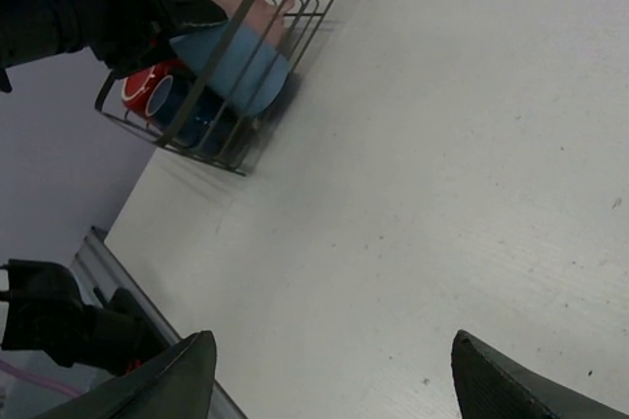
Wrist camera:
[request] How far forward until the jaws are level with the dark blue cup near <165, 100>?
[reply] 0.377 m or so.
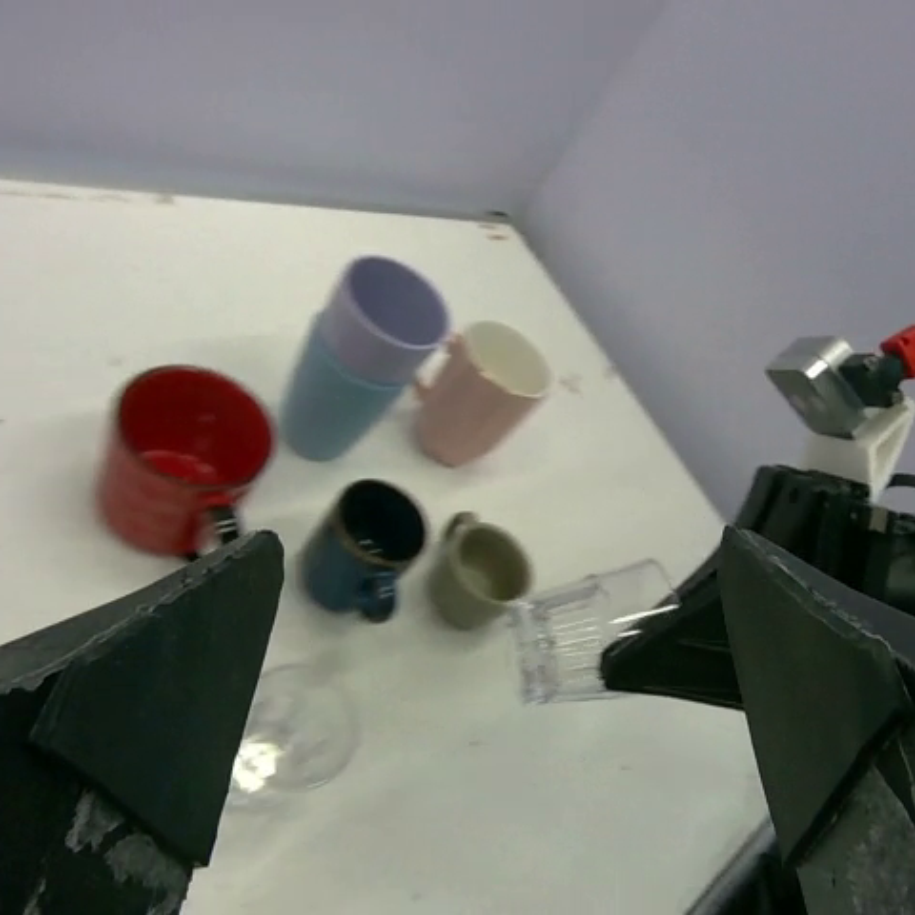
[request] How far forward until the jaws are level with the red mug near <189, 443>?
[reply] 0.244 m or so.
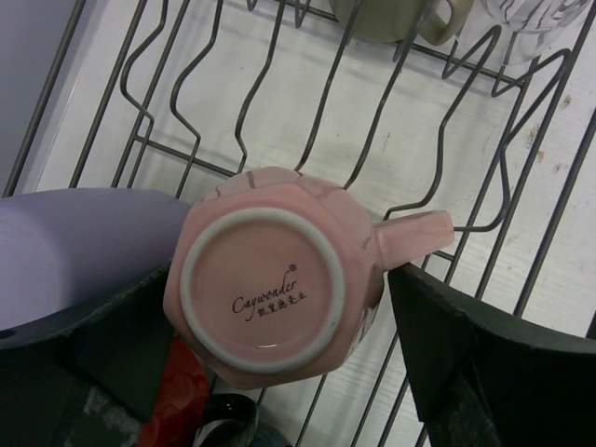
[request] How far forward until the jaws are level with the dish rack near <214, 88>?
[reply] 0.149 m or so.
